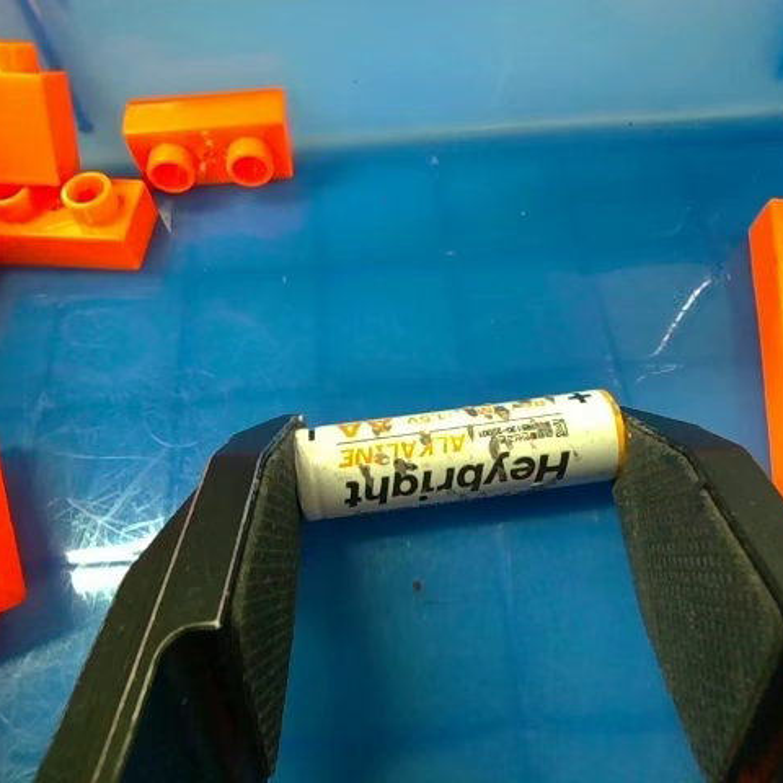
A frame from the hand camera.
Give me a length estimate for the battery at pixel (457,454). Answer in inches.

Roughly 1.9 inches.

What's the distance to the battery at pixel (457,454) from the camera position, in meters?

Roughly 0.095 meters.

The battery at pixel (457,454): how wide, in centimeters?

Roughly 1.3 centimeters.

